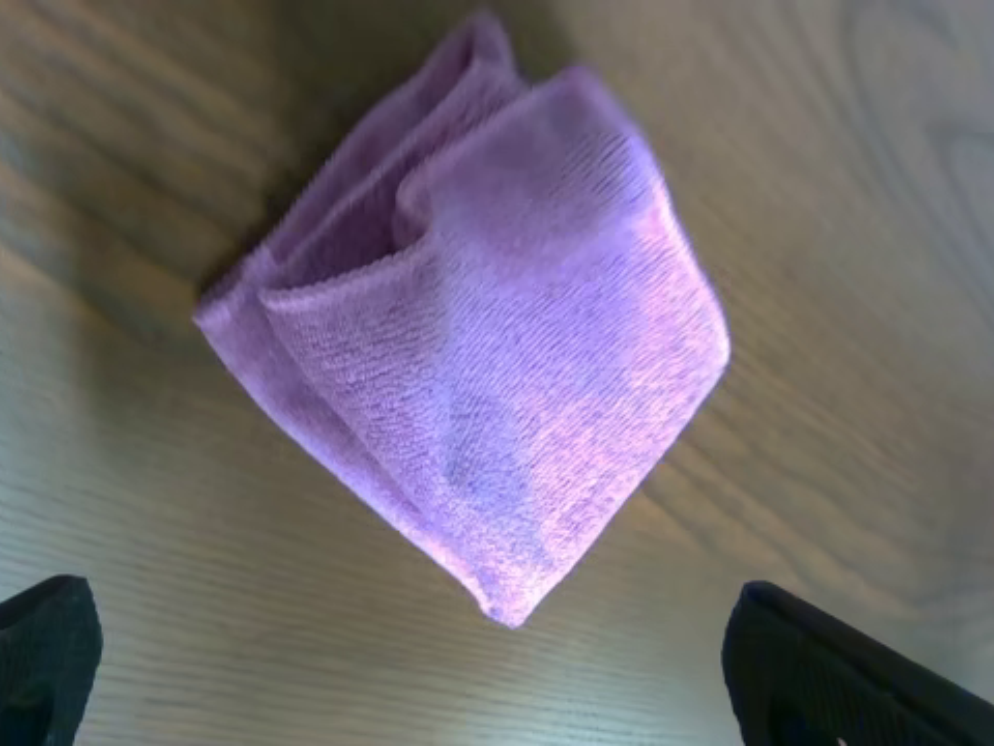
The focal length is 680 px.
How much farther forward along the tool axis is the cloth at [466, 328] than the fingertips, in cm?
About 9.8 centimeters along the axis.
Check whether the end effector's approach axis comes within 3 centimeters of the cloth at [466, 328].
Yes.
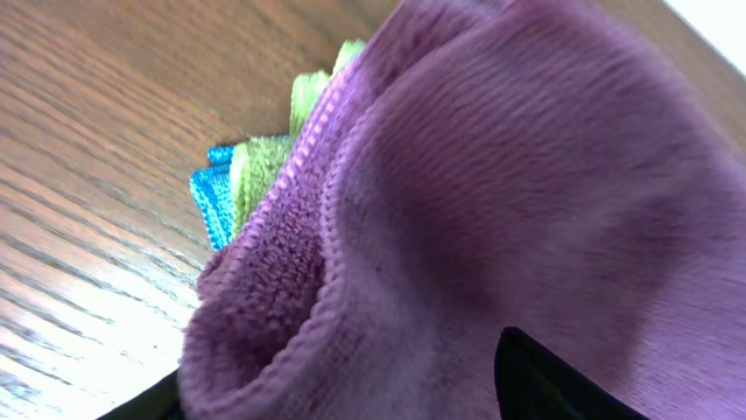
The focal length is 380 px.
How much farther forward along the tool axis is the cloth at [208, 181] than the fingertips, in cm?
About 6.8 centimeters along the axis.
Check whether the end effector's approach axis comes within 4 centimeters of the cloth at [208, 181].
No.
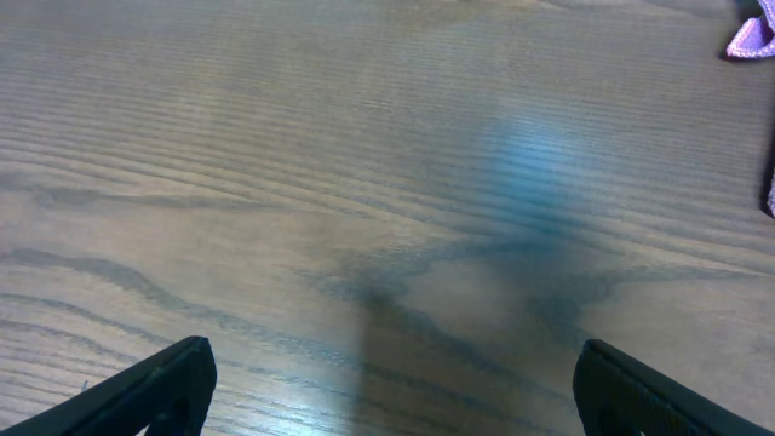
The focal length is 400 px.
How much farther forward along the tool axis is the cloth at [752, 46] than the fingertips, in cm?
About 19.8 centimeters along the axis.
